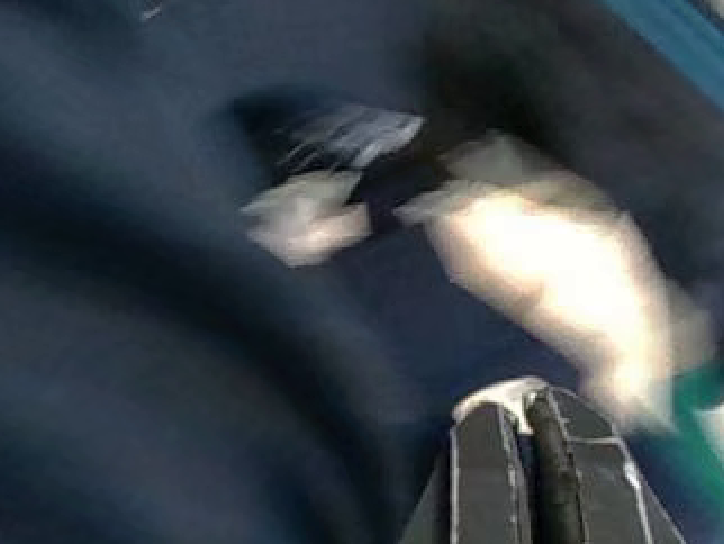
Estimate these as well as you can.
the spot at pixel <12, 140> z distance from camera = 4.1 in
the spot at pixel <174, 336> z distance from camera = 4.1 in
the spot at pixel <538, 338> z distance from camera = 5.4 in
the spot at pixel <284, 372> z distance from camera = 4.1 in
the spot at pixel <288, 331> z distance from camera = 4.1 in
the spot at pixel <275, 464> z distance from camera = 3.9 in
